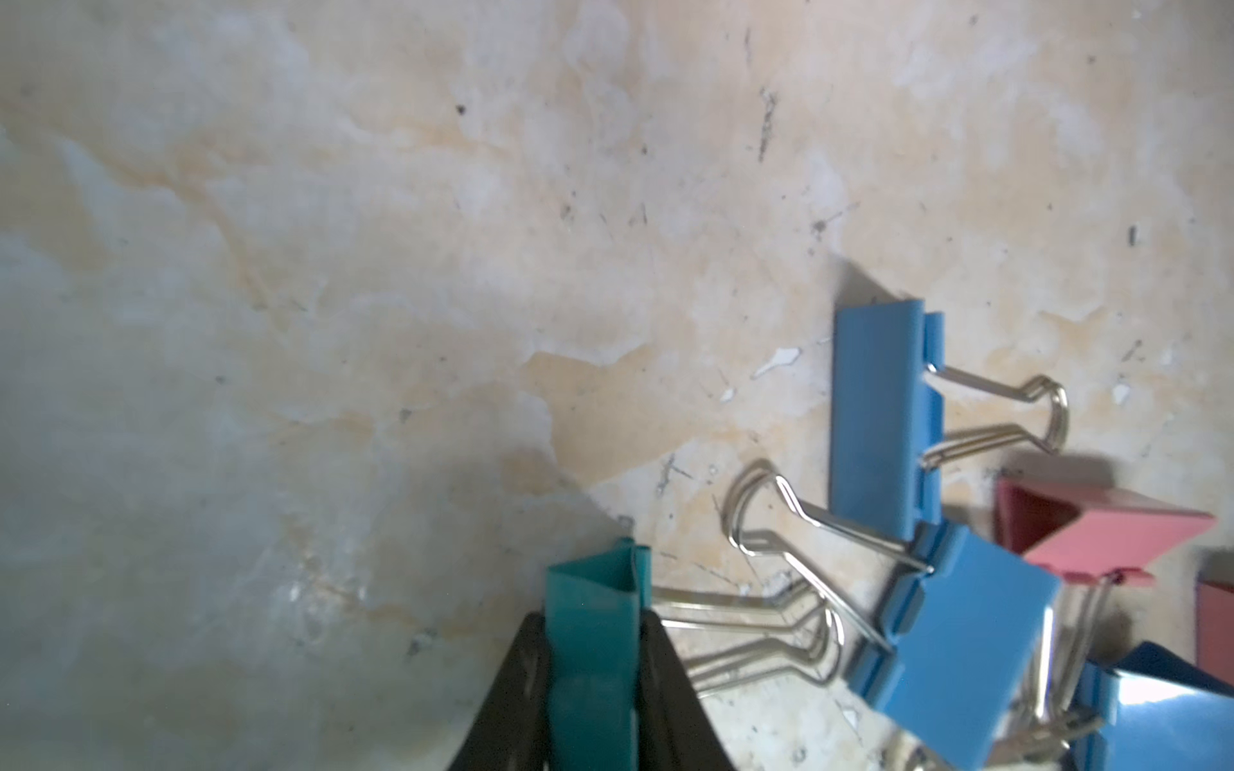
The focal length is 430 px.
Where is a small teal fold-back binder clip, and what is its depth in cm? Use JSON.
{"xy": [940, 665], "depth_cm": 11.1}
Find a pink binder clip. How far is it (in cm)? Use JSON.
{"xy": [1086, 531], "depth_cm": 11.5}
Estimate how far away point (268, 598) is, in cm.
8.7
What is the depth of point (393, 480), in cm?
9.1
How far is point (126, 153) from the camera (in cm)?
8.1
